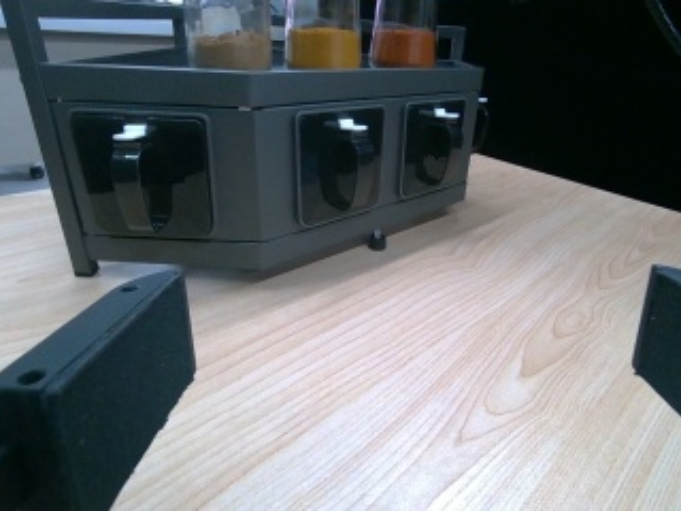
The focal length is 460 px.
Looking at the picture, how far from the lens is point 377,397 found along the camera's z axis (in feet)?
0.87

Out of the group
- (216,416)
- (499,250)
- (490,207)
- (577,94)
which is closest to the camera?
(216,416)

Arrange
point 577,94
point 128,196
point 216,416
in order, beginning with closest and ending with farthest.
point 216,416 < point 128,196 < point 577,94

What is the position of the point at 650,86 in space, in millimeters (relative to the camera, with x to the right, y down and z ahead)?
(675, -369, 968)

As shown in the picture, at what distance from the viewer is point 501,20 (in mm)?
1243

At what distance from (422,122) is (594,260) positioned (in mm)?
233

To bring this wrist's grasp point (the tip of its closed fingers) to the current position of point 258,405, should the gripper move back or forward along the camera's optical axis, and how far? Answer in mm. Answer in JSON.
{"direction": "forward", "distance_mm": 140}

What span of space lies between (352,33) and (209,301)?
10.46 inches

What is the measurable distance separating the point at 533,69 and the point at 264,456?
124.8 cm

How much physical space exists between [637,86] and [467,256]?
0.84 m

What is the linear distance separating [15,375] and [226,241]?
0.976 ft

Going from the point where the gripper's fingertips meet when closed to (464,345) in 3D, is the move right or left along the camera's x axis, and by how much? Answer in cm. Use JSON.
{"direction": "right", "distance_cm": 7.1}

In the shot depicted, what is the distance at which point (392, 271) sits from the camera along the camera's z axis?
16.20 inches

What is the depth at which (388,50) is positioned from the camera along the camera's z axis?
44.6cm

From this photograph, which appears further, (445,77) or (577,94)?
(577,94)

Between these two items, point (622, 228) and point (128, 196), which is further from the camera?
point (622, 228)

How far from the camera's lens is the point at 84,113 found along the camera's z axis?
31.0 centimetres

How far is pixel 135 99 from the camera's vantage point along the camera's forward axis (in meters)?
0.31

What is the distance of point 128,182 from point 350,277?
185 millimetres

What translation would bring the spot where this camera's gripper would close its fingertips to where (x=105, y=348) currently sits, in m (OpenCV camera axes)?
(-0.049, 0.006, -0.045)

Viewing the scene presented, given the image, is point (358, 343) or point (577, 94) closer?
point (358, 343)

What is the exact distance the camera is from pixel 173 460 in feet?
0.71

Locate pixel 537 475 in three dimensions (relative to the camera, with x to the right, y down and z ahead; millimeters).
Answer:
(97, 109, 222)

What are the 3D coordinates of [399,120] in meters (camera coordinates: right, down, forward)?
(0.052, -0.119, 0.408)

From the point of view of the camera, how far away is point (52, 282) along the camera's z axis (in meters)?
0.35

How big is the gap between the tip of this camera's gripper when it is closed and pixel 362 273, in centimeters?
29.1

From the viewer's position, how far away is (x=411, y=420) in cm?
25.1
